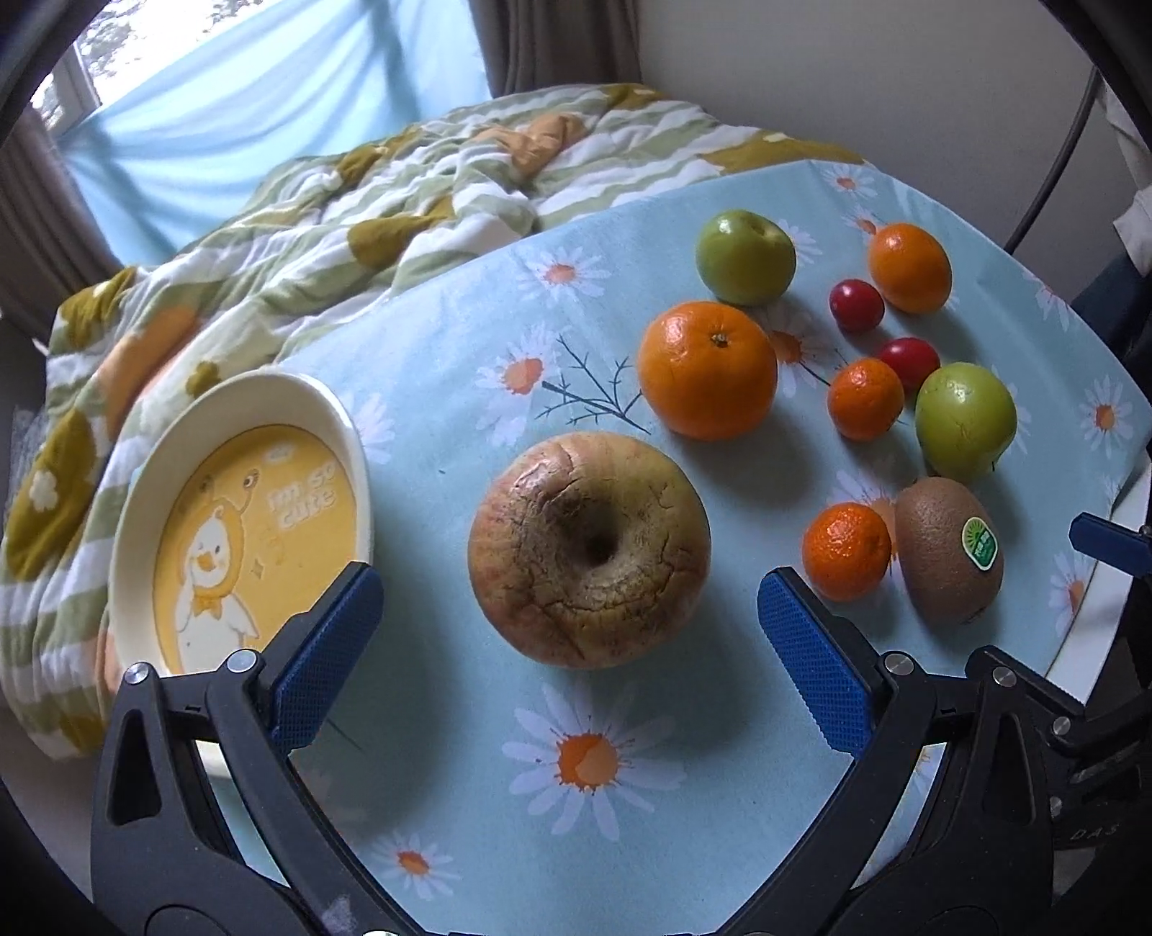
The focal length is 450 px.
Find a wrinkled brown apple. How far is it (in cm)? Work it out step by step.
Pixel: (590, 544)
Endpoints: (468, 550), (710, 550)
Span in the image = 710 - 468 = 242 px
Real span ≈ 6.6 cm
Depth = focal length * real span / span in the image = 450 * 6.6 / 242 = 12.3 cm
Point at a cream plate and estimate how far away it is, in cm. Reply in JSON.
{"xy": [245, 511], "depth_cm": 18.1}
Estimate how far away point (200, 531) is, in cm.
17.8
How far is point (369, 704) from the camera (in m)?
0.141
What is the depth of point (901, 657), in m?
0.062
